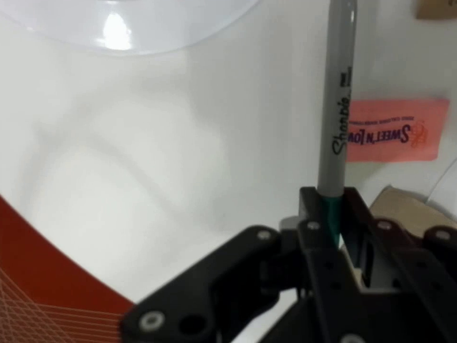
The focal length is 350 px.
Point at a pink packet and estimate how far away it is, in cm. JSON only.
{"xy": [394, 131], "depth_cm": 18.5}
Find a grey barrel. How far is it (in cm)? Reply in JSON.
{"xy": [337, 109], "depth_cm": 14.8}
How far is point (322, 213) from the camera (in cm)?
14.1
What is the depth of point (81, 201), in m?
0.196
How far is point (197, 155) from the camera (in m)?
0.189
